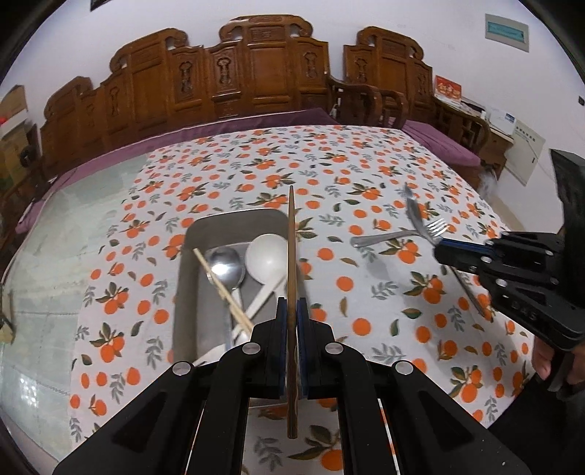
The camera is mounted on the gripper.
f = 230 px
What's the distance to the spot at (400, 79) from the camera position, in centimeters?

103.8 centimeters.

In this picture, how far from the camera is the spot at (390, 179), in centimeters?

42.1 centimeters.

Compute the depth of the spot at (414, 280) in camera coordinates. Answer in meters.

0.260 meters.

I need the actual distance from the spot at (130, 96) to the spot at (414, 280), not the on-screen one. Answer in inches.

61.1 inches.

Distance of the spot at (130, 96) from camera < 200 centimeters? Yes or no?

Yes.

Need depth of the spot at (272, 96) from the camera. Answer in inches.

40.9 inches.

